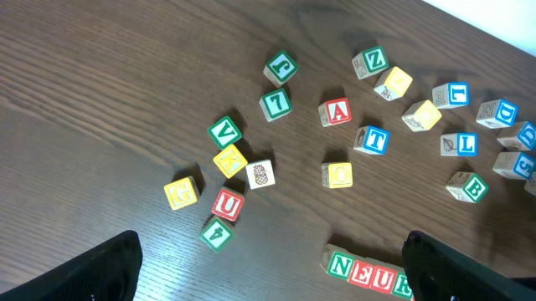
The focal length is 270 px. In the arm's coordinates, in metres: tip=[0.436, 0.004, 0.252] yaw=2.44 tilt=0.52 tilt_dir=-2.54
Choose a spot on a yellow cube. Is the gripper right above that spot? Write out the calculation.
Yellow cube: at (229, 160)
Spot straight below the gripper: (238, 186)
Gap right in the image ~ -0.012 m
Gap up in the image ~ 0.033 m
Image right, in the arm's axes = (cos(yaw), sin(yaw)) = (cos(2.44), sin(2.44)) = (-0.764, 0.645)
Image up, in the arm's axes = (-sin(yaw), cos(yaw)) = (-0.645, -0.764)
Move = gap right * image right + gap up * image up = -0.012 * (-0.764, 0.645) + 0.033 * (-0.645, -0.764) = (-0.012, -0.033) m
New position = tip + move = (0.436, 0.004) + (-0.012, -0.033) = (0.424, -0.029) m
Distance to move = sqrt((-0.012)**2 + (-0.033)**2) = 0.035 m
Lined up (within 0.02 m)? 0.035 >= 0.02, so no
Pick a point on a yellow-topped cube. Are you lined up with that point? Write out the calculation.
Yellow-topped cube: at (395, 80)
Spot straight below the gripper: (238, 186)
Gap right in the image ~ 0.198 m
Gap up in the image ~ 0.138 m
Image right, in the arm's axes = (cos(yaw), sin(yaw)) = (cos(2.44), sin(2.44)) = (-0.764, 0.645)
Image up, in the arm's axes = (-sin(yaw), cos(yaw)) = (-0.645, -0.764)
Move = gap right * image right + gap up * image up = 0.198 * (-0.764, 0.645) + 0.138 * (-0.645, -0.764) = (-0.240, 0.022) m
New position = tip + move = (0.436, 0.004) + (-0.240, 0.022) = (0.196, 0.026) m
Distance to move = sqrt((-0.240)**2 + 0.022**2) = 0.241 m
Lined up (within 0.02 m)? 0.241 >= 0.02, so no
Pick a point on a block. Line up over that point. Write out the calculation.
Block: at (497, 111)
Spot straight below the gripper: (238, 186)
Gap right in the image ~ 0.348 m
Gap up in the image ~ 0.104 m
Image right, in the arm's axes = (cos(yaw), sin(yaw)) = (cos(2.44), sin(2.44)) = (-0.764, 0.645)
Image up, in the arm's axes = (-sin(yaw), cos(yaw)) = (-0.645, -0.764)
Move = gap right * image right + gap up * image up = 0.348 * (-0.764, 0.645) + 0.104 * (-0.645, -0.764) = (-0.333, 0.145) m
New position = tip + move = (0.436, 0.004) + (-0.333, 0.145) = (0.103, 0.149) m
Distance to move = sqrt((-0.333)**2 + 0.145**2) = 0.363 m
Lined up to begin with (within 0.02 m)? 0.363 >= 0.02, so no
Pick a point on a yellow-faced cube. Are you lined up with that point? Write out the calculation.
Yellow-faced cube: at (337, 179)
Spot straight below the gripper: (238, 186)
Gap right in the image ~ 0.121 m
Gap up in the image ~ 0.012 m
Image right, in the arm's axes = (cos(yaw), sin(yaw)) = (cos(2.44), sin(2.44)) = (-0.764, 0.645)
Image up, in the arm's axes = (-sin(yaw), cos(yaw)) = (-0.645, -0.764)
Move = gap right * image right + gap up * image up = 0.121 * (-0.764, 0.645) + 0.012 * (-0.645, -0.764) = (-0.100, 0.069) m
New position = tip + move = (0.436, 0.004) + (-0.100, 0.069) = (0.336, 0.073) m
Distance to move = sqrt((-0.100)**2 + 0.069**2) = 0.121 m
Lined up (within 0.02 m)? 0.121 >= 0.02, so no
